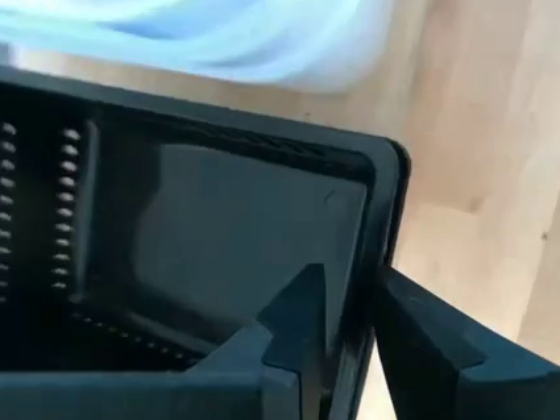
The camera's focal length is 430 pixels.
Question: Estimate depth: the spot at column 556, row 307. No need to be exact.
Answer: around 11 inches

Question: Which is at less depth: the spot at column 418, row 345 or the spot at column 385, row 7?
Answer: the spot at column 418, row 345

Question: depth of the spot at column 382, row 40
No need to be exact.
Answer: around 11 inches

Question: How far away from the viewer does the spot at column 398, row 378 sit? No need to be exact.
Answer: around 3 inches

